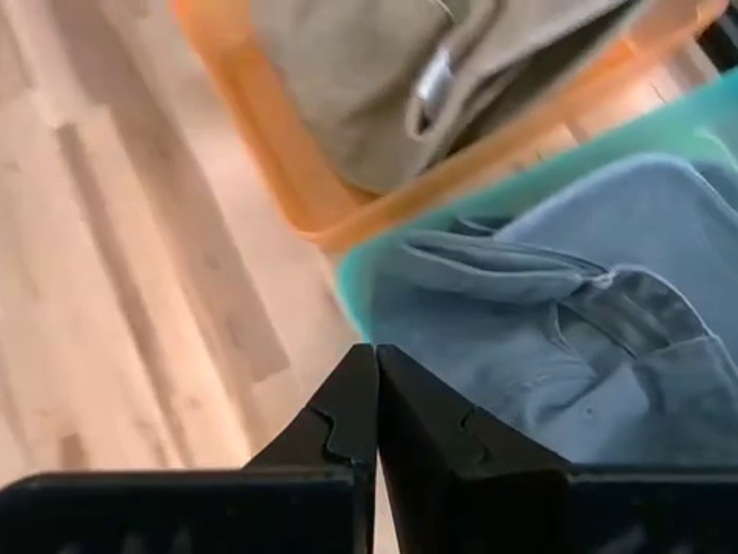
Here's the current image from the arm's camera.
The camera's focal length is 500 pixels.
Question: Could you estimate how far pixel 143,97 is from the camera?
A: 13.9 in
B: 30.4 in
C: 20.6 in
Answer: A: 13.9 in

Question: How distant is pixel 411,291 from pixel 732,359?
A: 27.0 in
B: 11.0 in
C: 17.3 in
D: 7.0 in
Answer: D: 7.0 in

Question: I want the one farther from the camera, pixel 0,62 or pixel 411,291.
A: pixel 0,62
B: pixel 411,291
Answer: A: pixel 0,62

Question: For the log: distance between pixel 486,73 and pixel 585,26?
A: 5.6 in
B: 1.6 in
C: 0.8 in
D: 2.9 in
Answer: D: 2.9 in

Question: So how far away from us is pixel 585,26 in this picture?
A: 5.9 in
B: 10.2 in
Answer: B: 10.2 in

